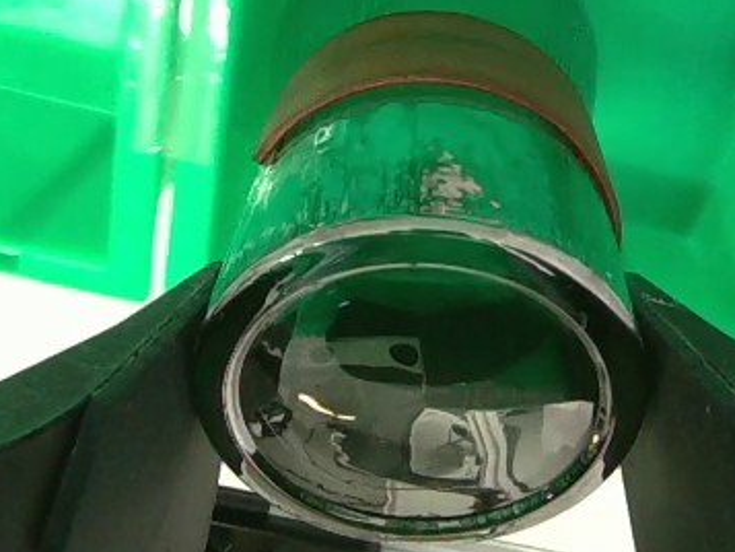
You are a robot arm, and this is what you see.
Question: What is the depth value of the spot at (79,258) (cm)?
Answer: 20.3

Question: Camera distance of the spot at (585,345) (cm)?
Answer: 10.7

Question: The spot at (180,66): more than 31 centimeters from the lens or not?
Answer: no

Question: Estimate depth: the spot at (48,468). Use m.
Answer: 0.078

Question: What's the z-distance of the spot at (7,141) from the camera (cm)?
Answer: 23.8

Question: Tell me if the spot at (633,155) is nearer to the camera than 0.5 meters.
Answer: yes

